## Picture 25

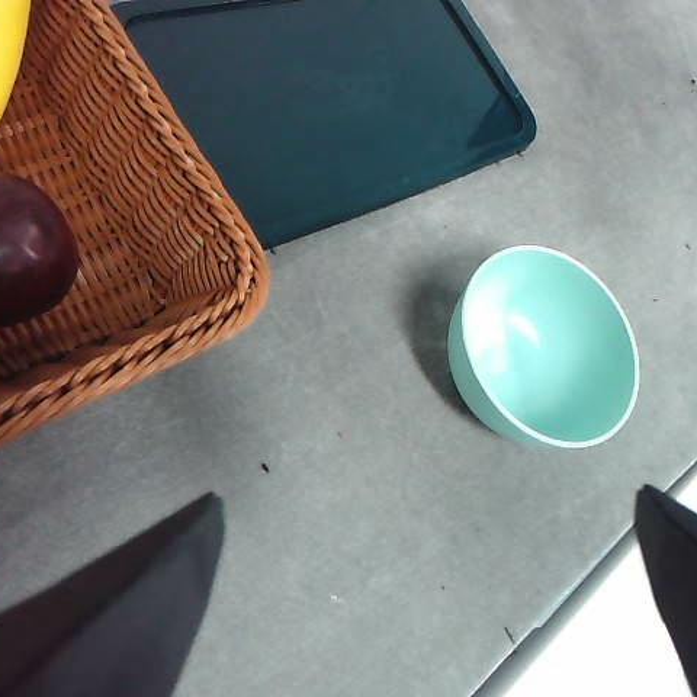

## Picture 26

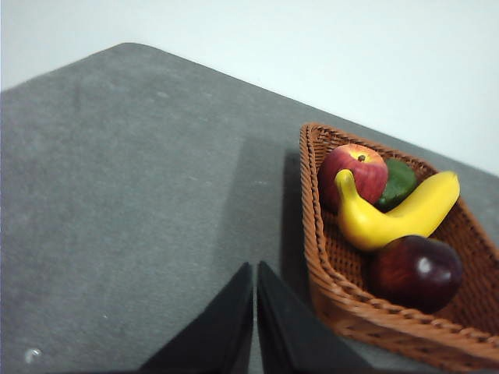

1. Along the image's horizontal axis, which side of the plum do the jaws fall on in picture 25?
right
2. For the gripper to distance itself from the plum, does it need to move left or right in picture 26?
left
